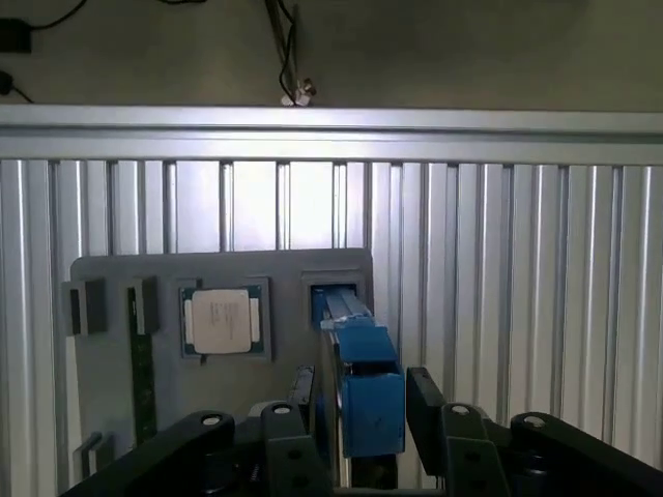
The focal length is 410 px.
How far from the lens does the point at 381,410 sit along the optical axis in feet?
0.42

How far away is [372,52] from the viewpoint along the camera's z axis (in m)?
1.11

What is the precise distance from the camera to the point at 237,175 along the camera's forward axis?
11.18 inches

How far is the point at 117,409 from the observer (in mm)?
279

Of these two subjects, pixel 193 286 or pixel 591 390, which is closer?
pixel 193 286

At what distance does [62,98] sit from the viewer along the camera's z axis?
3.564ft

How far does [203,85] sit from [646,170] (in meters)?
1.06

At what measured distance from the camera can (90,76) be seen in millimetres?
1086

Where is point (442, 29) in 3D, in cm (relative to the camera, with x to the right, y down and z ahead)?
(30.8, -61.6, 111.2)

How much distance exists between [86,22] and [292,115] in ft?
3.76

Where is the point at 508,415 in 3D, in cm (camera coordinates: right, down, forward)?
(12.9, 11.9, 29.5)

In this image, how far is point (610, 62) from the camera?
1.13 meters

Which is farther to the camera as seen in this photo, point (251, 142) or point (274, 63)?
point (274, 63)

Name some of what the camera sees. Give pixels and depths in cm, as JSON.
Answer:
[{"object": "grey holder tray", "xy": [104, 405], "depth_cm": 27.9}, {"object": "upright disk", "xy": [366, 357], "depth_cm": 12.9}]

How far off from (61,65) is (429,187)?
1212 millimetres

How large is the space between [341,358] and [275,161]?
18.9 cm

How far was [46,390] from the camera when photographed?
284 mm

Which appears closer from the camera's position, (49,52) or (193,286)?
(193,286)
